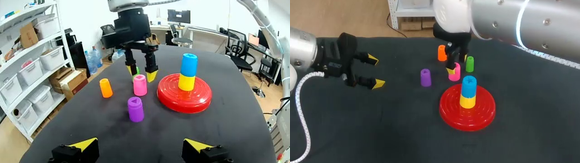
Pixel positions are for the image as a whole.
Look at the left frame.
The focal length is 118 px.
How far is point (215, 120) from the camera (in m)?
0.267
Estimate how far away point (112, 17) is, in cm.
240.3
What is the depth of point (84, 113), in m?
0.314
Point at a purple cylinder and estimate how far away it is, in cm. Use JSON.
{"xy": [136, 109], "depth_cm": 26.1}
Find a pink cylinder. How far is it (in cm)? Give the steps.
Position in the image: (139, 85)
Edge pixels: (139, 74), (140, 95)
Apparent size = √((140 − 139)² + (95 − 74)²) = 21 px
Actual size ≈ 6.4 cm
Distance = focal length × actual size ÷ apparent size = 118 × 6.4 ÷ 21 = 36.0 cm
